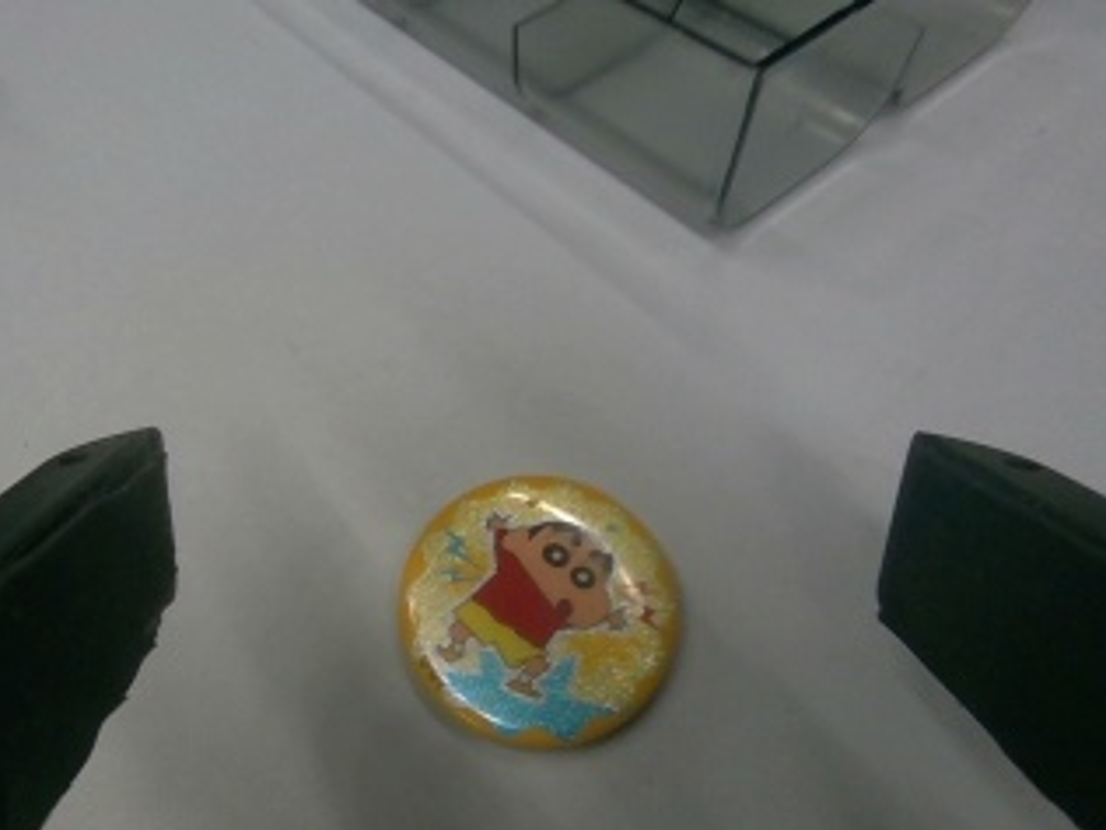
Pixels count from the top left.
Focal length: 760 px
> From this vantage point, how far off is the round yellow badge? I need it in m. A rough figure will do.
0.12
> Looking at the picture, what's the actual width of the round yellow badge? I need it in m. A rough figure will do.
0.04
